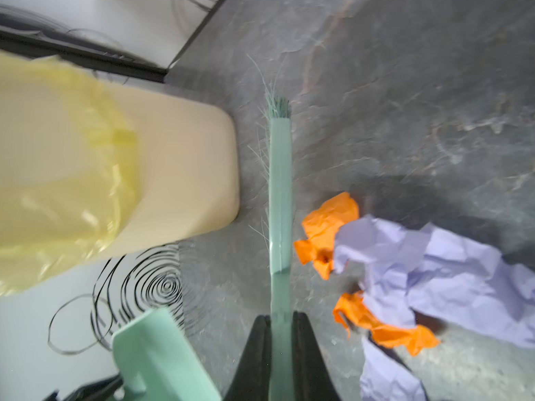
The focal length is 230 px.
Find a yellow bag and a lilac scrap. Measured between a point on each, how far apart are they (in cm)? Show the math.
Yellow bag: at (48, 164), depth: about 19.7 cm
Lilac scrap: at (435, 273), depth: about 15.0 cm
Gap across the image: about 30.9 cm
Depth gap = 19.7 - 15.0 = 4.7 cm
Straight-line distance = sqrt(gap across the image^2 + depth gap^2) = sqrt(30.9^2 + 4.7^2) = 31.3 cm
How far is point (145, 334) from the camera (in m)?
0.25
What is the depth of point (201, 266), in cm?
49.9
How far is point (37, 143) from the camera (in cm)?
19.4
